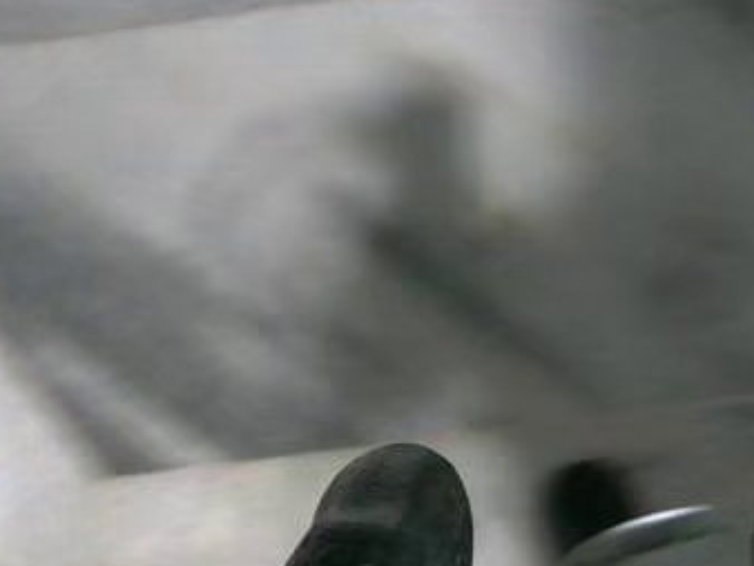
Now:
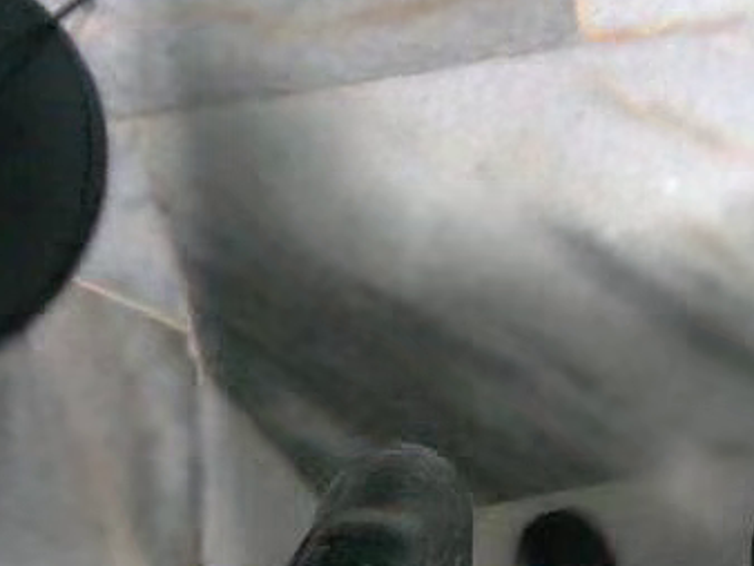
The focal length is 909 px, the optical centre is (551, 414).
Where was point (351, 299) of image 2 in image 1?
[118, 248]
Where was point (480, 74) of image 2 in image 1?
[260, 22]
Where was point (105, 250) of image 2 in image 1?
out of view
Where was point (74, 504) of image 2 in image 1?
out of view
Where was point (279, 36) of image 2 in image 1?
out of view
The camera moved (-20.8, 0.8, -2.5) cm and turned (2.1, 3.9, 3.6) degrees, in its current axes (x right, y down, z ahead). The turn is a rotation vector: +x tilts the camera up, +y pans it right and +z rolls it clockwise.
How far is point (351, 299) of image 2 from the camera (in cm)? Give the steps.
In image 1: (118, 248)
Lens distortion: small
Corrected for the turn = (118, 248) rotated by (-2.1, -3.9, -3.6) degrees = (33, 307)
Shift in x = 33 - 351 = -318 px
Pixels from centre = 33 - 551 = -518 px
Depth = (focal length · move right - pixels from centre · move ahead) / shift = (909 · (-20.8) - (-518) · (-2.5)) / (-318) = (-18907.2 - 1295) / (-318) = -20202.2 / (-318) = 63.5 cm
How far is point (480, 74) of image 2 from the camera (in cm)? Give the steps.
In image 1: (260, 22)
Lens distortion: small
Corrected for the turn = (260, 22) rotated by (-2.1, -3.9, -3.6) degrees = (172, 73)
Shift in x = 172 - 480 = -308 px
Pixels from centre = 172 - 551 = -379 px
Depth = (focal length · move right - pixels from centre · move ahead) / shift = (909 · (-20.8) - (-379) · (-2.5)) / (-308) = (-18907.2 - 947.5) / (-308) = -19854.7 / (-308) = 64.5 cm
